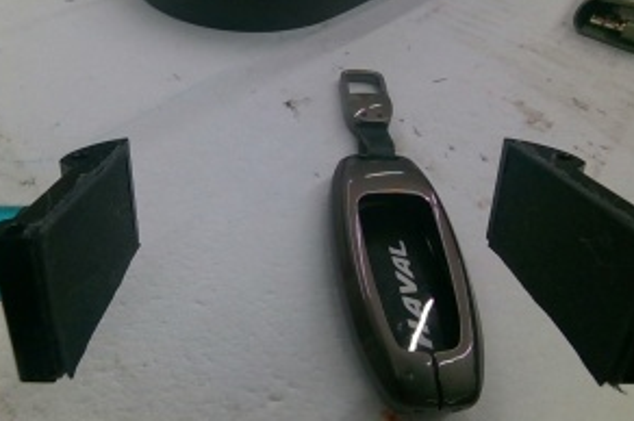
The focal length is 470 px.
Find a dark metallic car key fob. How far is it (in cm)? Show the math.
Pixel: (400, 261)
Edge pixels: (339, 258), (450, 227)
Size in pixels = sqrt((450 - 339)^2 + (258 - 227)^2) = 115 px
Real size ≈ 3.8 cm
Depth = focal length * real size / size in pixels = 470 * 3.8 / 115 = 15.5 cm
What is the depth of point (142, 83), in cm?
22.3
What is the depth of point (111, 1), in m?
0.276
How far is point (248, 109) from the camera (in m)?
0.215
